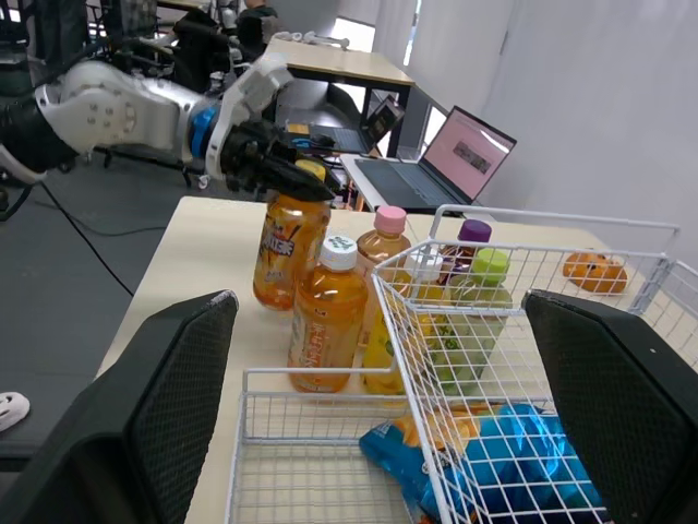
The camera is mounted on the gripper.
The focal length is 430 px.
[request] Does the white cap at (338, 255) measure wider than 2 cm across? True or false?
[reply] true
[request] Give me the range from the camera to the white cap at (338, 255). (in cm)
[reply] Around 36.0 cm.
